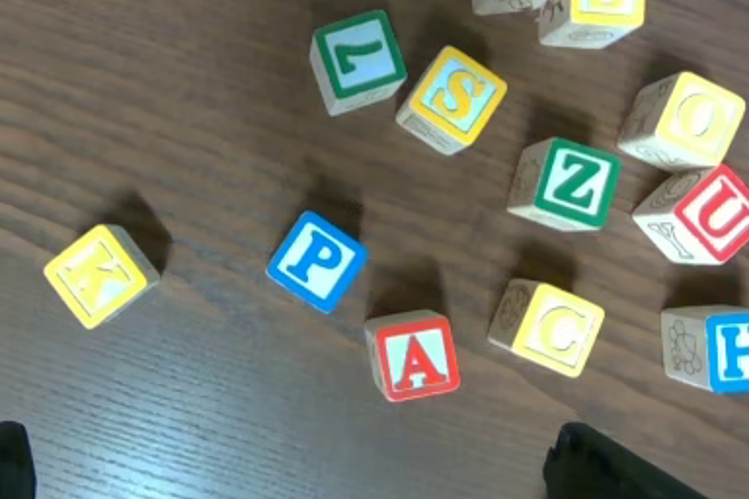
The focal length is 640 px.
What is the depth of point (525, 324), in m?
0.25
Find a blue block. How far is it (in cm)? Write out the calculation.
Pixel: (322, 256)
Edge pixels: (295, 295), (339, 230)
Size in the image = sqrt((339 - 295)^2 + (295 - 230)^2) = 78 px
True size ≈ 3.0 cm
Distance from the camera = focal length * true size / size in the image = 640 * 3.0 / 78 = 24.6 cm
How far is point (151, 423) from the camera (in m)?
0.27
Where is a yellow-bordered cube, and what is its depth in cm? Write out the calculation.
Pixel: (100, 273)
Edge pixels: (64, 302), (135, 246)
Size in the image = sqrt((135 - 64)^2 + (302 - 246)^2) = 90 px
True size ≈ 3.4 cm
Distance from the camera = focal length * true size / size in the image = 640 * 3.4 / 90 = 24.2 cm
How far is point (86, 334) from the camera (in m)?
0.27
